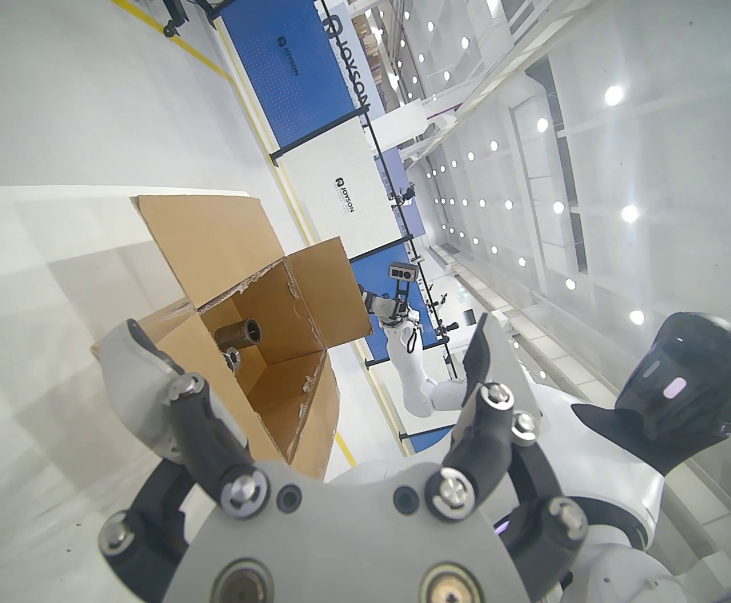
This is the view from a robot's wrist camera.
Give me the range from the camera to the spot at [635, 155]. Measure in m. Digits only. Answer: 3.47
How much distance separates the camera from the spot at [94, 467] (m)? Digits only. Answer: 0.27
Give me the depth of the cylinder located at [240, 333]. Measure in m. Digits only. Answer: 0.50
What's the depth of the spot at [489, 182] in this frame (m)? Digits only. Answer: 6.61
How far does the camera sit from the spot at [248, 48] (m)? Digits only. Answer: 2.69
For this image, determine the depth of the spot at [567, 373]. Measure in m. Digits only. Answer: 5.21
